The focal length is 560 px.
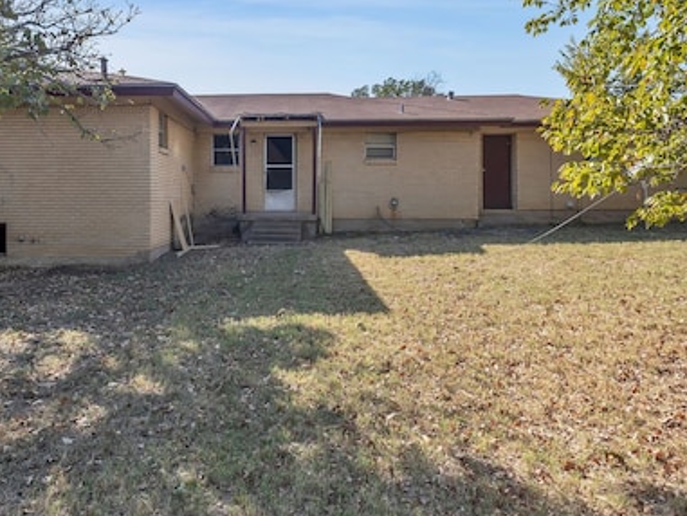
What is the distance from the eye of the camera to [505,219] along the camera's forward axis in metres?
16.6

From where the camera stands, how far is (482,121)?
1484 centimetres

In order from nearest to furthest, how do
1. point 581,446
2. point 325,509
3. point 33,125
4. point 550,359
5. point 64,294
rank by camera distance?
point 325,509 < point 581,446 < point 550,359 < point 64,294 < point 33,125

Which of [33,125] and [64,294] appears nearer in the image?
[64,294]

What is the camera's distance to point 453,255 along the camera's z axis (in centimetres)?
1107

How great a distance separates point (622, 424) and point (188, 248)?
967 centimetres

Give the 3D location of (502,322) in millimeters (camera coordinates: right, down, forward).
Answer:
(1741, 694, 6760)

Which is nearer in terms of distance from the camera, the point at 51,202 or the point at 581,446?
the point at 581,446

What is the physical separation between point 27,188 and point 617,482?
9857mm

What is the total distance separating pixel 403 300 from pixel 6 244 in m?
7.45

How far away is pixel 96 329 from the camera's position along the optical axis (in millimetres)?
6371

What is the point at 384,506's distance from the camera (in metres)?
3.22

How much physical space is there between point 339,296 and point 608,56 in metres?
4.40

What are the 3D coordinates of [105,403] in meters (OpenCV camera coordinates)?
(-1.90, 1.15, 4.34)

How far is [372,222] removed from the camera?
1552 centimetres

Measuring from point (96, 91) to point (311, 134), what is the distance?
25.0 feet

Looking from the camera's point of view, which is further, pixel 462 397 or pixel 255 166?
pixel 255 166

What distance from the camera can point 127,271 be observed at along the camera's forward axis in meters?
9.66

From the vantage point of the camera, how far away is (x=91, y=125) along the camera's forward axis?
380 inches

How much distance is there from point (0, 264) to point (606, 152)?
990 centimetres

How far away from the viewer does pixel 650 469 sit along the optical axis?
3753 mm

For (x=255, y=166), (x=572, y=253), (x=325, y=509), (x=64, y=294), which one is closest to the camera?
(x=325, y=509)

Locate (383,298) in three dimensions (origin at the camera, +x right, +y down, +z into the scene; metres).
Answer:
(0.49, 0.52, 7.73)
